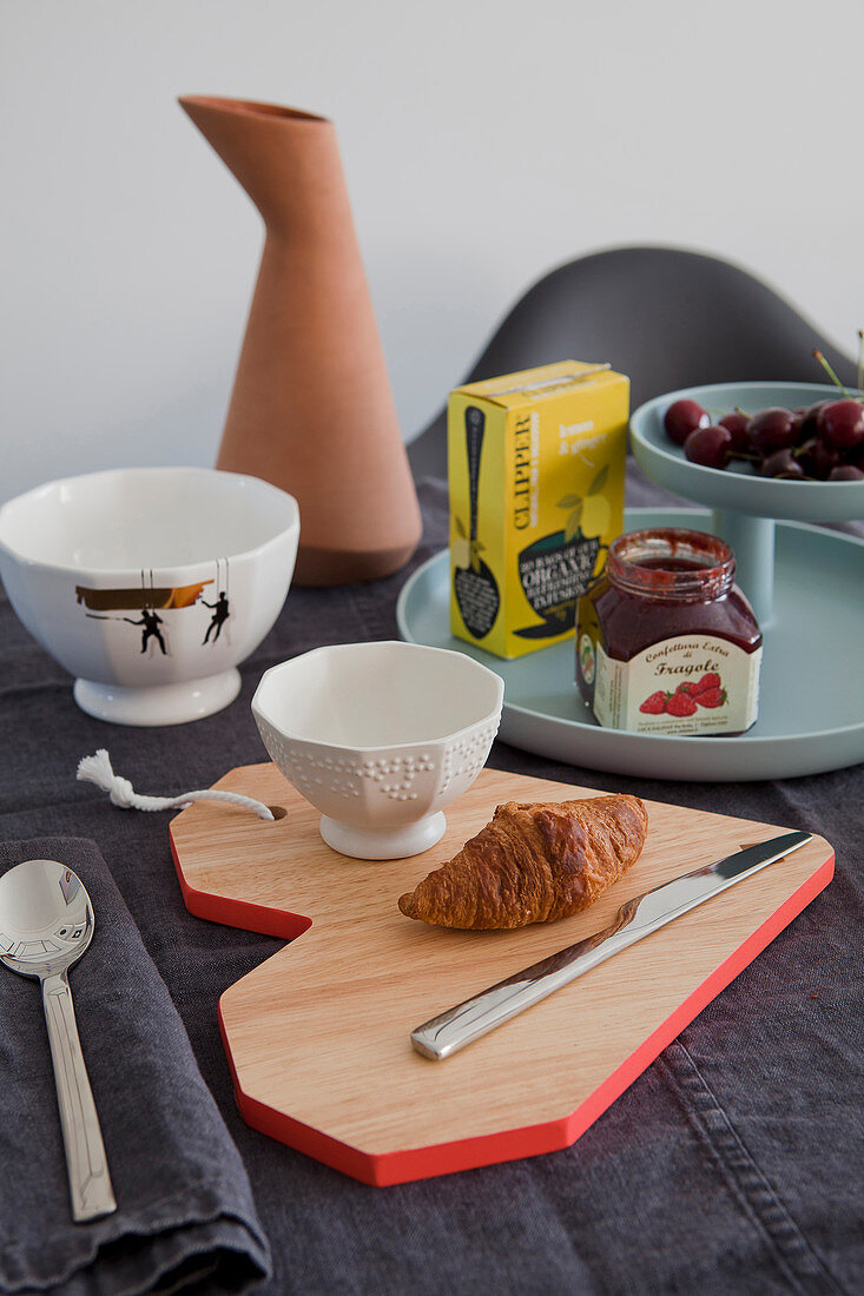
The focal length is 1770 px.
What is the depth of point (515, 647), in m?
0.98
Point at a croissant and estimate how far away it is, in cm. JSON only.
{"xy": [532, 864], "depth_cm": 73.0}
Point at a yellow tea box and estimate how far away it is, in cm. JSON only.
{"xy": [533, 501], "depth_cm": 95.1}
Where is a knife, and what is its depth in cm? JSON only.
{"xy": [594, 949], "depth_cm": 71.5}
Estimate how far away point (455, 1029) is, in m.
0.68
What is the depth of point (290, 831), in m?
0.80
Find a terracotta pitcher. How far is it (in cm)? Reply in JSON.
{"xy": [312, 352], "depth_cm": 105.0}
